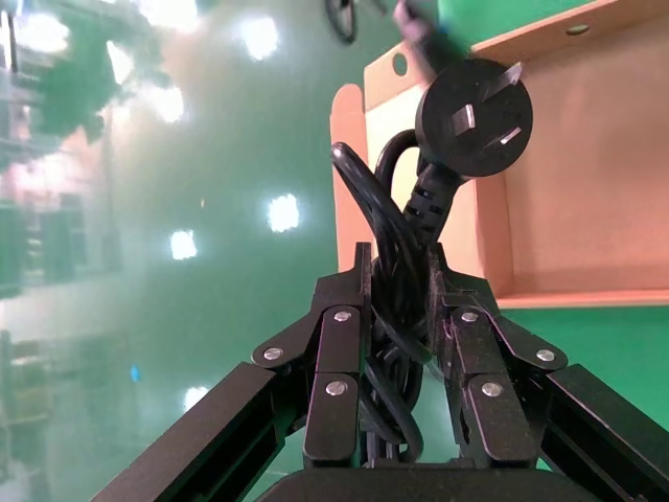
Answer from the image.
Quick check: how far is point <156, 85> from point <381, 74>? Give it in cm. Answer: 56.5
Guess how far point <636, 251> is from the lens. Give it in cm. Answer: 36.8
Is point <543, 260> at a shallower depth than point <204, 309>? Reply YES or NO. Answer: YES
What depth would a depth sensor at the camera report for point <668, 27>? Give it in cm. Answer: 34.6
